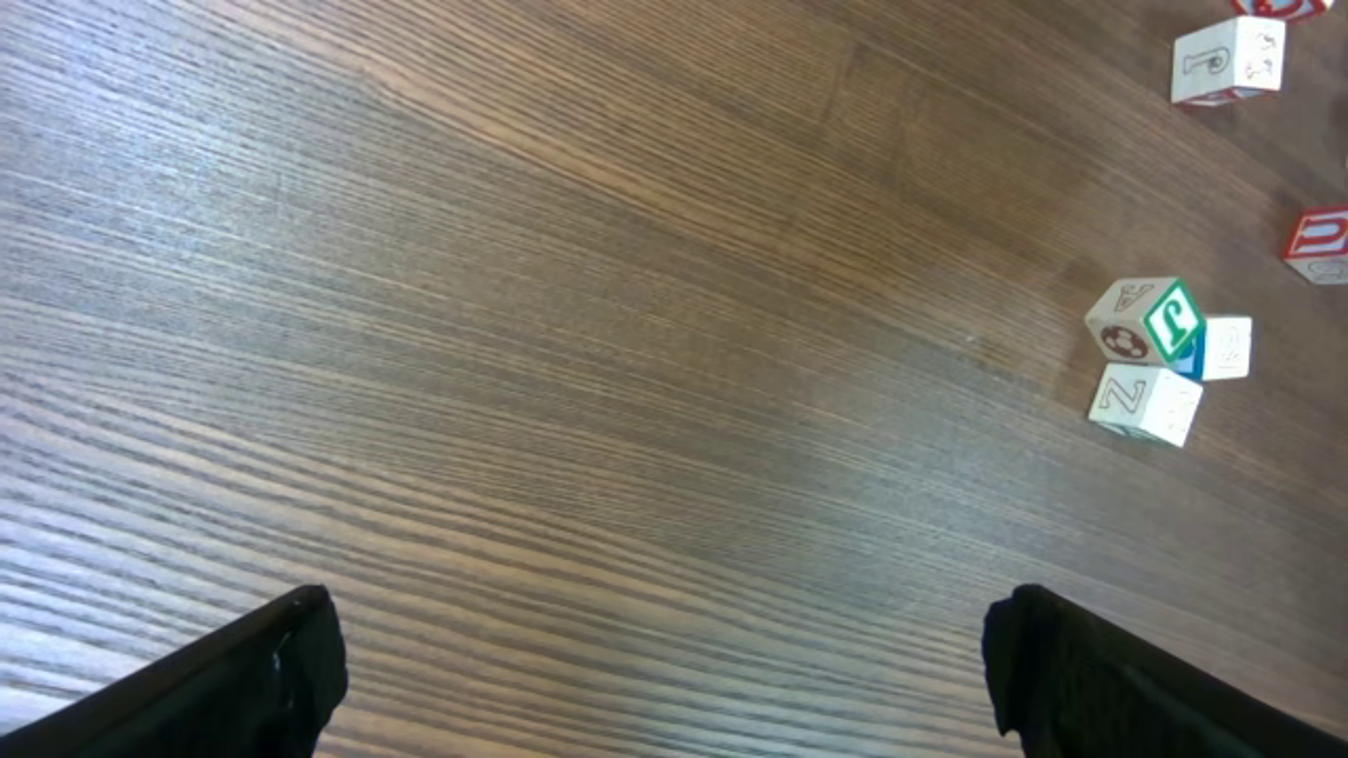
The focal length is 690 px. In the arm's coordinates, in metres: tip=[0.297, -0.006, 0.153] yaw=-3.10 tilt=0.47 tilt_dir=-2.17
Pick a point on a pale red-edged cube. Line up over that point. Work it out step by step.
Pale red-edged cube: pixel (1317, 245)
Going straight down, the gripper lands at: (540, 433)
Error right in the picture ~ 0.403 m
Error up in the picture ~ 0.085 m
Picture right, in the arm's axes = (cos(yaw), sin(yaw)) = (cos(-3.10), sin(-3.10)) = (-0.999, -0.042)
Picture up, in the arm's axes = (-sin(yaw), cos(yaw)) = (0.042, -0.999)
Move = error right * picture right + error up * picture up = 0.403 * (-0.999, -0.042) + 0.085 * (0.042, -0.999) = (-0.399, -0.102) m
New position = tip + move = (0.297, -0.006) + (-0.399, -0.102) = (-0.102, -0.108) m
Distance to move = sqrt((-0.399)**2 + (-0.102)**2) = 0.412 m
Lined up before the move (within 0.02 m)? 0.412 >= 0.02, so no
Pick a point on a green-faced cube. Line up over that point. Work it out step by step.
Green-faced cube: pixel (1144, 323)
Going straight down, the gripper lands at: (540, 433)
Error right in the picture ~ 0.263 m
Error up in the picture ~ 0.043 m
Picture right, in the arm's axes = (cos(yaw), sin(yaw)) = (cos(-3.10), sin(-3.10)) = (-0.999, -0.042)
Picture up, in the arm's axes = (-sin(yaw), cos(yaw)) = (0.042, -0.999)
Move = error right * picture right + error up * picture up = 0.263 * (-0.999, -0.042) + 0.043 * (0.042, -0.999) = (-0.261, -0.054) m
New position = tip + move = (0.297, -0.006) + (-0.261, -0.054) = (0.036, -0.060) m
Distance to move = sqrt((-0.261)**2 + (-0.054)**2) = 0.267 m
Lined up before the move (within 0.02 m)? 0.267 >= 0.02, so no
